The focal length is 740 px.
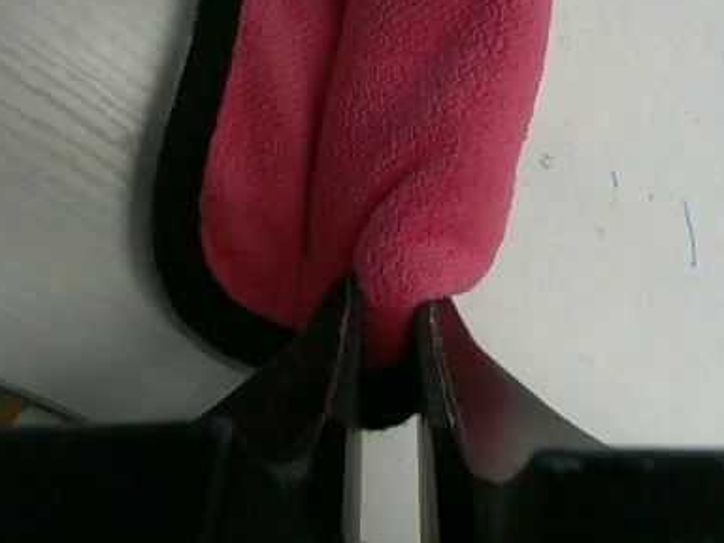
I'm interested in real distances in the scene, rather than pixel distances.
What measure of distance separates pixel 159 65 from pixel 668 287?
0.182 m

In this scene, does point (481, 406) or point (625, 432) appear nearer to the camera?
point (481, 406)

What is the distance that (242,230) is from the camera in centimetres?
15.5

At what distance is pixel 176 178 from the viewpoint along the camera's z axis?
5.96 inches

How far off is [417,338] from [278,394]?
0.164 ft

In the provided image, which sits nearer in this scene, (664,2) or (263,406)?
(263,406)

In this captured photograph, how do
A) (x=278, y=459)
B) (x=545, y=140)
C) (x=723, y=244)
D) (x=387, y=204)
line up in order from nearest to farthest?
(x=278, y=459), (x=387, y=204), (x=545, y=140), (x=723, y=244)

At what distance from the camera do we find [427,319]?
0.126m

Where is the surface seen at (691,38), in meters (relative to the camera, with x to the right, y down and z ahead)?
(0.114, -0.080, 0.245)

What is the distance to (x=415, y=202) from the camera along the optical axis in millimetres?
138

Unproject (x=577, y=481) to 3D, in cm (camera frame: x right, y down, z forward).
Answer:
(1.0, 1.0, 3.6)

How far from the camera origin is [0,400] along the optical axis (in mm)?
142

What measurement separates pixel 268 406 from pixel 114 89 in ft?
0.283

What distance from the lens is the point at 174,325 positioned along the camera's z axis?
15.7 centimetres

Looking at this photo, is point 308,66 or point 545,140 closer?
point 308,66

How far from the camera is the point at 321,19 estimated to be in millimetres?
156

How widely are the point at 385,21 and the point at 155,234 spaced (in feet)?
0.207

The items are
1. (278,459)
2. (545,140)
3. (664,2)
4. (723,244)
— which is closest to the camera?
(278,459)

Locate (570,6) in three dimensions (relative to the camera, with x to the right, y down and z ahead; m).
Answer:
(0.062, -0.079, 0.213)

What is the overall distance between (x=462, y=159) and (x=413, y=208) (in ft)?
0.046

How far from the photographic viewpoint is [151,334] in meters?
0.155

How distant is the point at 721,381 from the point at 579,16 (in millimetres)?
146

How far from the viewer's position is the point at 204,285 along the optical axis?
0.156 meters
